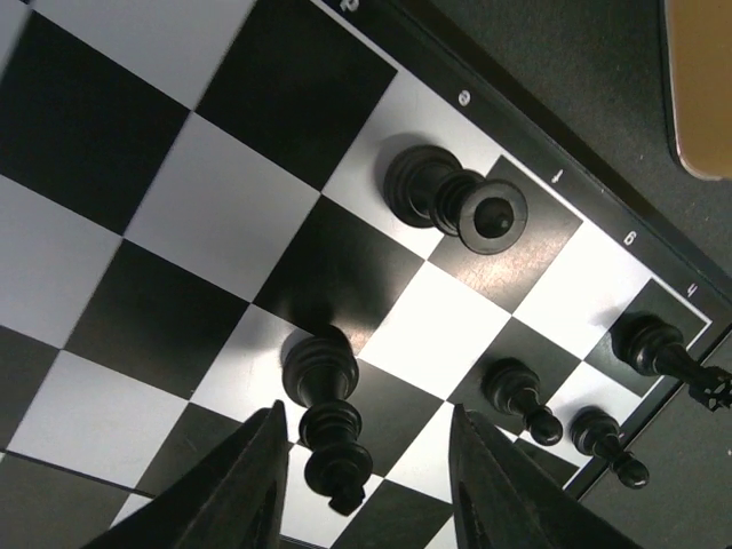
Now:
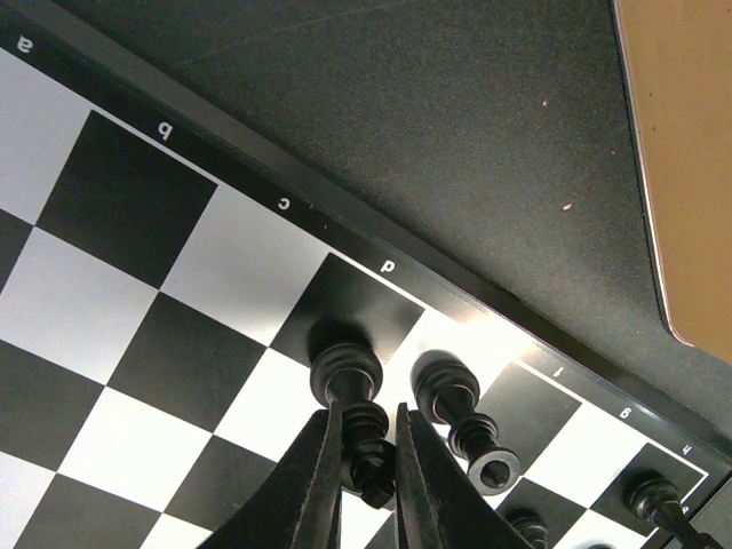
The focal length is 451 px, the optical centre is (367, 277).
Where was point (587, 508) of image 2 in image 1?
[581, 359]
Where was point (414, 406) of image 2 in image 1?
[383, 211]
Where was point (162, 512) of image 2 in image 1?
[62, 349]
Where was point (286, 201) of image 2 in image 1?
out of view
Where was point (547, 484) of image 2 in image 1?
[538, 328]
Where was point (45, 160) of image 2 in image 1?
out of view
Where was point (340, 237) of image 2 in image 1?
out of view
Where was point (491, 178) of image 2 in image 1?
out of view
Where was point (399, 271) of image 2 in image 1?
[364, 11]
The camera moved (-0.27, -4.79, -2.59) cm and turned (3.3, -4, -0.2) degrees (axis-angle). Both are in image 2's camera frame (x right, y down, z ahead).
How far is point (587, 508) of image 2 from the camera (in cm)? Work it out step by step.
Match in image 1: (581, 359)
Lens distortion: small
Corrected for the turn = (581, 359) rotated by (-3.3, 4, 0.2) degrees = (624, 391)
Disparity in y = 391 - 508 = -117 px
Pixels from centre = 391 - 277 = 114 px
Depth = (focal length × move down - pixels from centre × move ahead) / disparity = (451 × (-4.79) - 114 × (-2.59)) / (-117) = (-2160.29 - (-295.26)) / (-117) = -1865.03 / (-117) = 15.9 cm
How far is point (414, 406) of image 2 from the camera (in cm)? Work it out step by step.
Match in image 1: (383, 211)
Lens distortion: small
Corrected for the turn = (383, 211) rotated by (-3.3, 4, 0.2) degrees = (415, 237)
Disparity in y = 237 - 406 = -169 px
Pixels from centre = 237 - 277 = -40 px
Depth = (focal length × move down - pixels from centre × move ahead) / disparity = (451 × (-4.79) - (-40) × (-2.59)) / (-169) = (-2160.29 - 103.6) / (-169) = -2263.89 / (-169) = 13.4 cm
